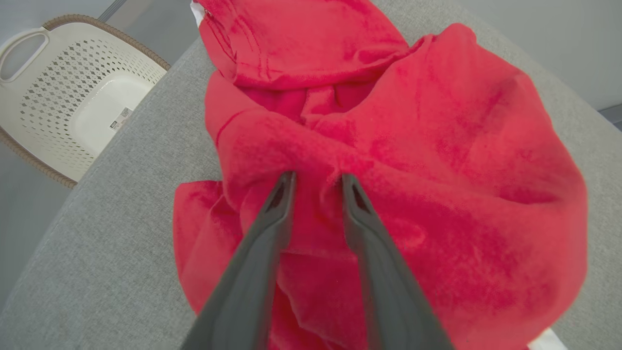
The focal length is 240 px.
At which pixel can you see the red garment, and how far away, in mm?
(438, 146), 157 mm

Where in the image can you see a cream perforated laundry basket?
[72, 97]

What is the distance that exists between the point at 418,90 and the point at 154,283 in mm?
209

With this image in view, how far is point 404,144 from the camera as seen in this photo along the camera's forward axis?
6.03 inches

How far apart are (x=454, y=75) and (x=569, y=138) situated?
11.0cm

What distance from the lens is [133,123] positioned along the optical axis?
151mm

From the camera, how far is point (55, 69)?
0.384 metres

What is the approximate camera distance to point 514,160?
5.78 inches

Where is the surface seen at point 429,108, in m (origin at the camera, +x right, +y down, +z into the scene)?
(0.083, -0.041, 0.164)

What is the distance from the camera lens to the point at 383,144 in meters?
0.148

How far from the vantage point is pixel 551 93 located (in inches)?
7.30

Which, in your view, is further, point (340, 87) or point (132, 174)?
point (340, 87)

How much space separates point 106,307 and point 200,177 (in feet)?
0.301

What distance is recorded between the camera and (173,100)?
0.156 metres

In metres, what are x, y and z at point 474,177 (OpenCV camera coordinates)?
(0.106, 0.007, 0.150)

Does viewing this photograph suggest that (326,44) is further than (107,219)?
Yes

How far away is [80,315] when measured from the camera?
0.427 ft

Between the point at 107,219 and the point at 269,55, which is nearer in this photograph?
the point at 107,219

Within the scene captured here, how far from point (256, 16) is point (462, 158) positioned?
177mm
